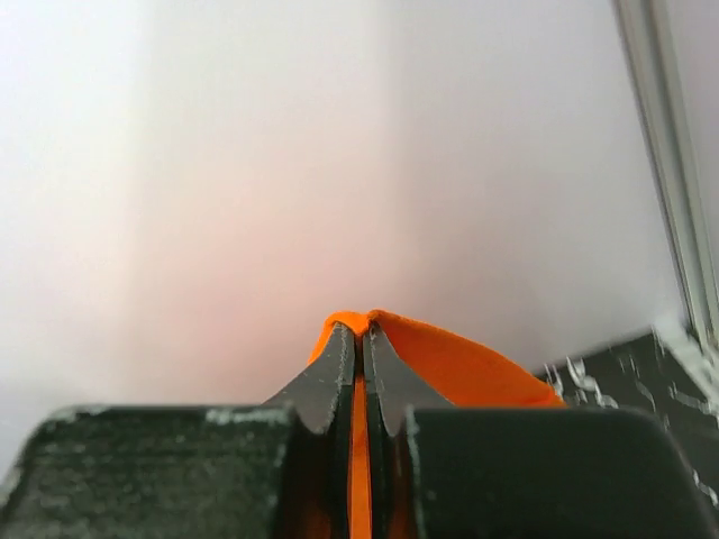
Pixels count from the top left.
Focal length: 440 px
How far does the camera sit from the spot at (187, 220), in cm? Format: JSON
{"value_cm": 49.9}

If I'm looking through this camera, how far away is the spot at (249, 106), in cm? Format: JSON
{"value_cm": 42.8}

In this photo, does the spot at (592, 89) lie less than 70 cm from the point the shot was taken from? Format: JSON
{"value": true}

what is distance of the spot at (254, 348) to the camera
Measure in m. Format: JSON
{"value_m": 0.630}

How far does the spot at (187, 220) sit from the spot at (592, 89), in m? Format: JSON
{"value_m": 0.450}

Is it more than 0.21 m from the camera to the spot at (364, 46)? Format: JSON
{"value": true}

